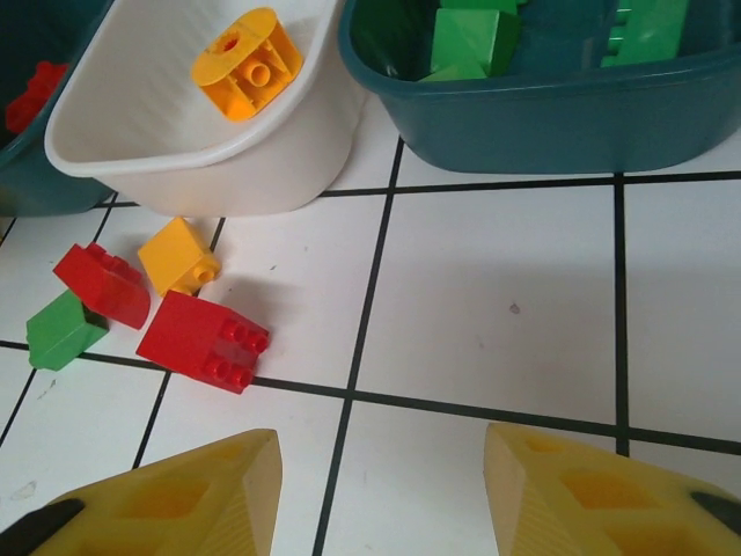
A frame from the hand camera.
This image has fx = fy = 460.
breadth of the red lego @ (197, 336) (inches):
1.2
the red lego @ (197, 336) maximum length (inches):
1.9
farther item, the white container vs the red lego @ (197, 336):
white container
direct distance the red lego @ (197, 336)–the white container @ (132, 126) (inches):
6.5
